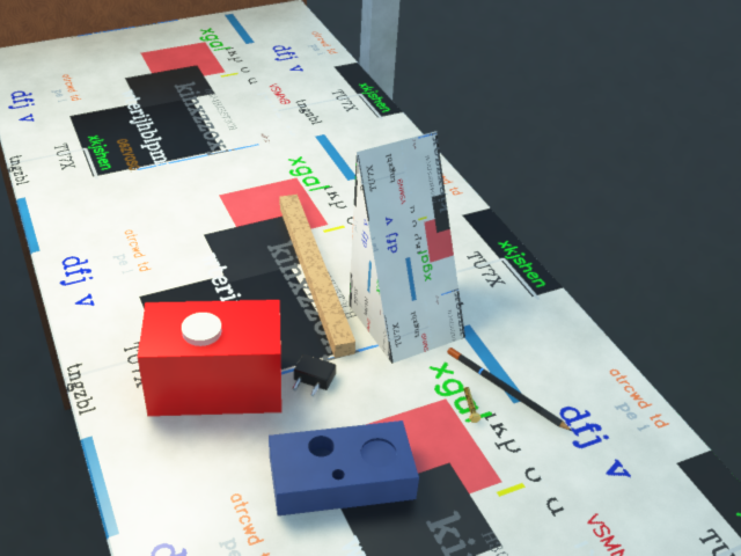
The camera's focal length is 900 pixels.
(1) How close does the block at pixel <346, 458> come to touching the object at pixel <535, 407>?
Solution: ~116 mm
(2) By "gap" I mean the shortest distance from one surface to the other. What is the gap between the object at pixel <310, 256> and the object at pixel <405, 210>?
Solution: ~14 mm
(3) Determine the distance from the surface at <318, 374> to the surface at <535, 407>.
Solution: ~207 mm
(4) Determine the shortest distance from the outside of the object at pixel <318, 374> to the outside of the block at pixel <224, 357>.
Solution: ~10 mm
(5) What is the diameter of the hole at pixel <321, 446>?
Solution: ~23 mm
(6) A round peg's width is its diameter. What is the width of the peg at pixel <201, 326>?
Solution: ~35 mm
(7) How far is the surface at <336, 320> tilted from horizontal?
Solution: ~0 deg
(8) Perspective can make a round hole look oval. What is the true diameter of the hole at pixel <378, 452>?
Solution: ~31 mm
